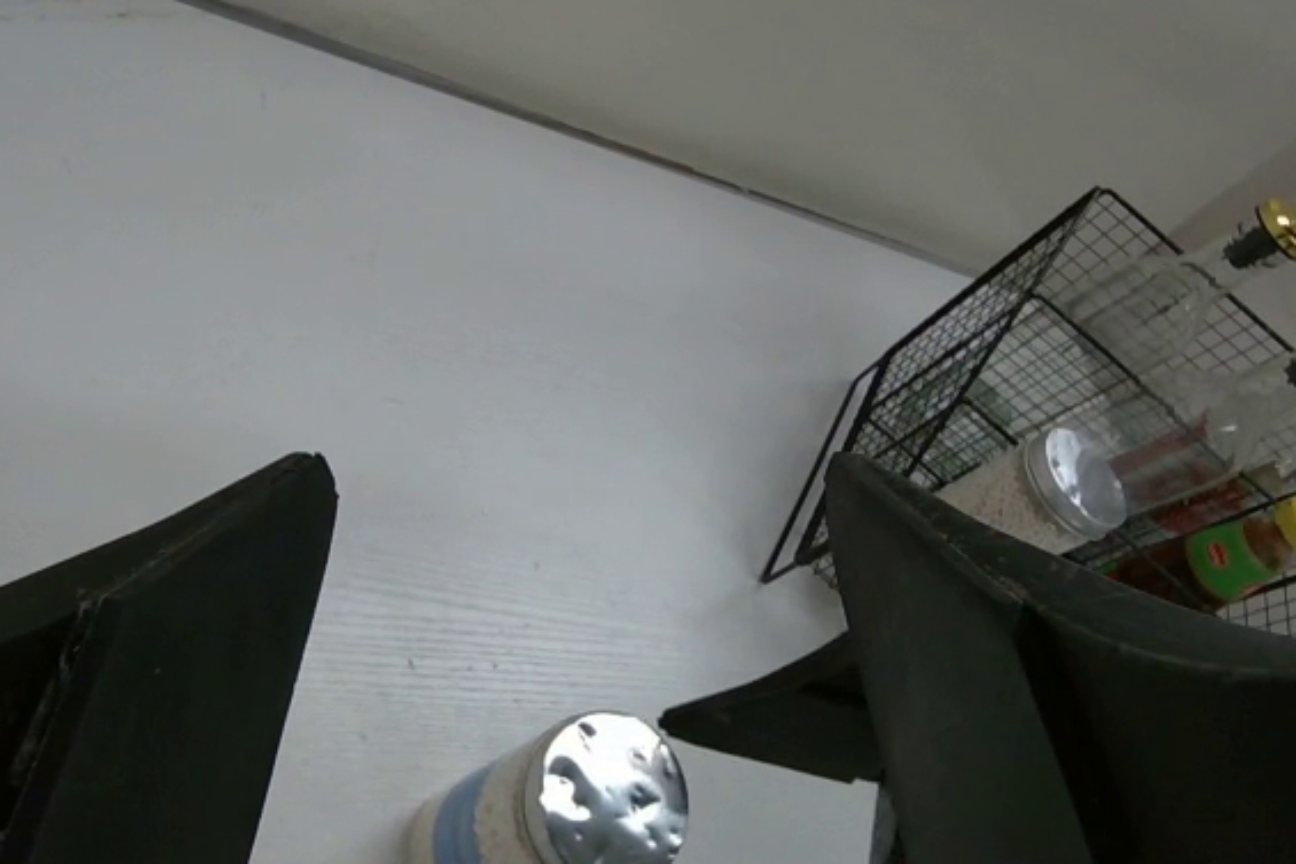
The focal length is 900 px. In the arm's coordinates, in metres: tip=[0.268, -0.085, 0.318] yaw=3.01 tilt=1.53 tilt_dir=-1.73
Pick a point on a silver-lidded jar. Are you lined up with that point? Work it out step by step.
Silver-lidded jar: pixel (572, 819)
Where the gripper would land, going straight down: (269, 807)
Error right in the image ≈ 0.076 m
Error up in the image ≈ -0.021 m
Image right, in the arm's axes = (cos(yaw), sin(yaw)) = (cos(3.01), sin(3.01)) = (-0.991, 0.131)
Image up, in the arm's axes = (-sin(yaw), cos(yaw)) = (-0.131, -0.991)
Move = error right × image right + error up × image up = 0.076 × (-0.991, 0.131) + (-0.021) × (-0.131, -0.991) = (-0.073, 0.031) m
Goal = tip + move = (0.268, -0.085) + (-0.073, 0.031) = (0.195, -0.054) m
Distance to move = √((-0.073)² + 0.031²) = 0.079 m
Lined up (within 0.02 m)? 0.079 ≥ 0.02, so no
